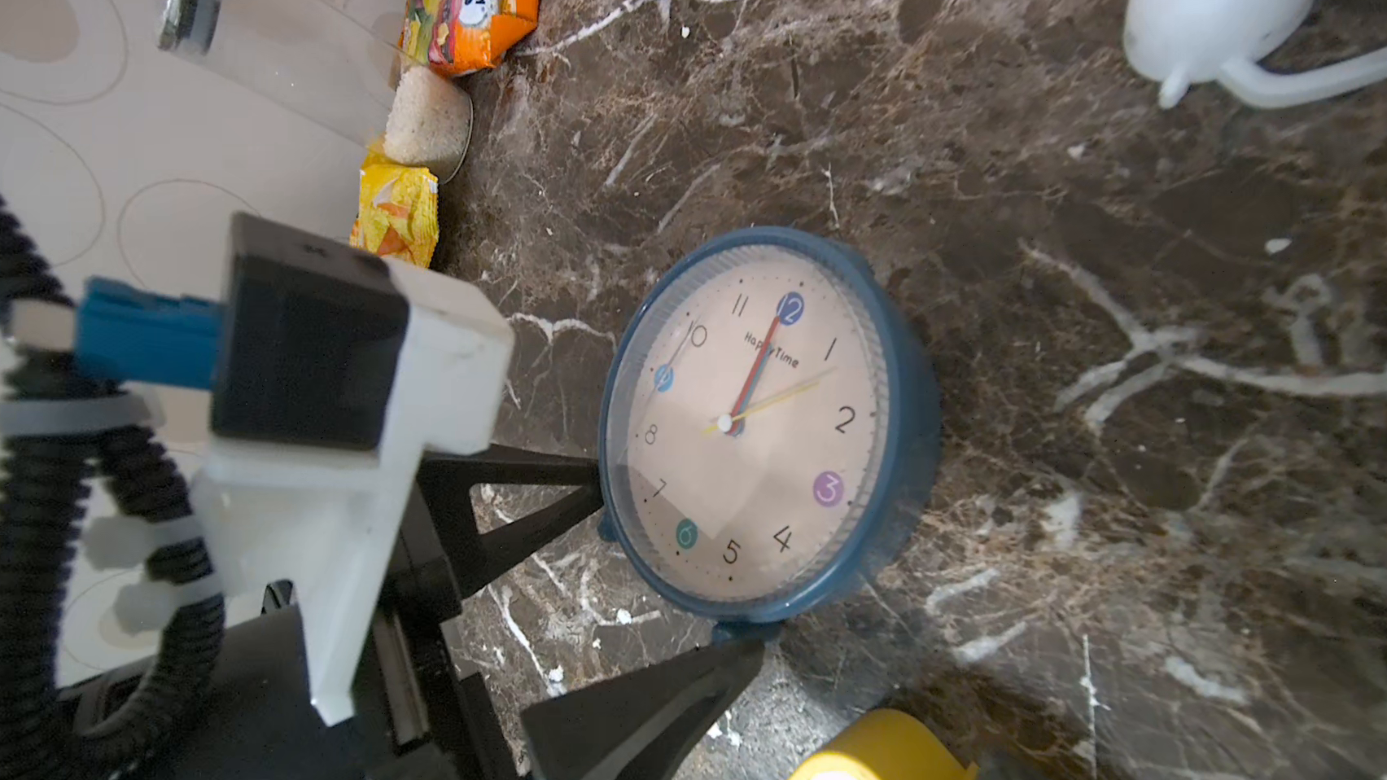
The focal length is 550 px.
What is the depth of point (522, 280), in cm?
33.6
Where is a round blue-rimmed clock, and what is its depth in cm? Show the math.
Pixel: (768, 440)
Edges: (769, 228), (769, 622)
Apparent span = 622 − 228 = 394 px
True span ≈ 12.0 cm
Depth = focal length × true span ÷ apparent span = 550 × 12.0 ÷ 394 = 16.8 cm
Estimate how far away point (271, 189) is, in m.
0.489
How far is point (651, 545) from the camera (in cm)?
21.0
